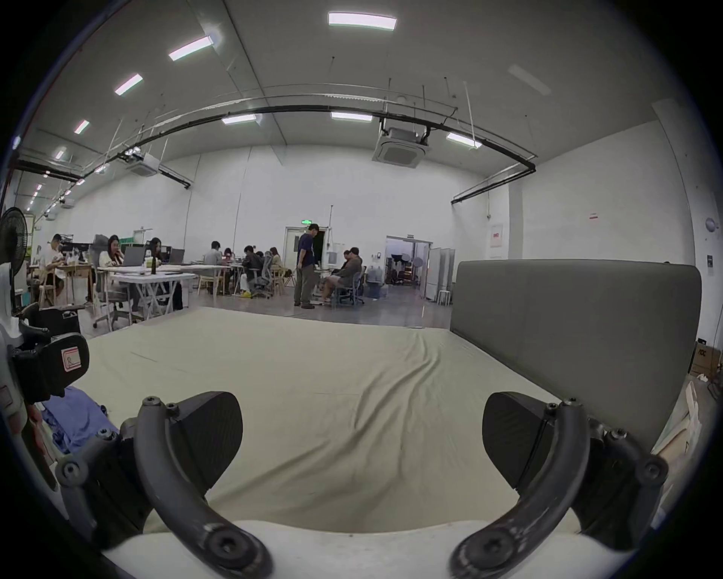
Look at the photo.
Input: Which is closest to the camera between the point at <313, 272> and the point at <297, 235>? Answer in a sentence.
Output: I'd say the point at <313, 272>.
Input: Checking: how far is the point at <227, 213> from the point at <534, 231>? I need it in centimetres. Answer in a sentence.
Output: It comes to 1105 cm.
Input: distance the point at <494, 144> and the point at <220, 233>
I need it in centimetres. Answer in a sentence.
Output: I'd say 872 cm.
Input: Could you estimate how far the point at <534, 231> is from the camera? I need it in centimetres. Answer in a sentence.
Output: That's 567 cm.
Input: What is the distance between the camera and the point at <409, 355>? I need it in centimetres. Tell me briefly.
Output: 96 cm, roughly.
